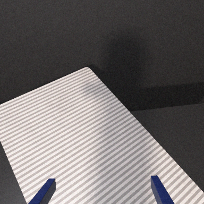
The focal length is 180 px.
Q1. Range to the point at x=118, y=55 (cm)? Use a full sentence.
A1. The range from the camera to the point at x=118, y=55 is 65.4 centimetres.

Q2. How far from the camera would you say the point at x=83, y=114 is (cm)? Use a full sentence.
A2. In this image, the depth of the point at x=83, y=114 is roughly 44.0 centimetres.

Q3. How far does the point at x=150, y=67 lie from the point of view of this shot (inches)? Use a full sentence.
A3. The point at x=150, y=67 lies at roughly 28.5 inches from the camera.

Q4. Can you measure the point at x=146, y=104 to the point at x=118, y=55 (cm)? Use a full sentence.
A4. As the crow flies, the point at x=146, y=104 to the point at x=118, y=55 is 37.8 centimetres.

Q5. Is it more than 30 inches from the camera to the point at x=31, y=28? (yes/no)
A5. No.

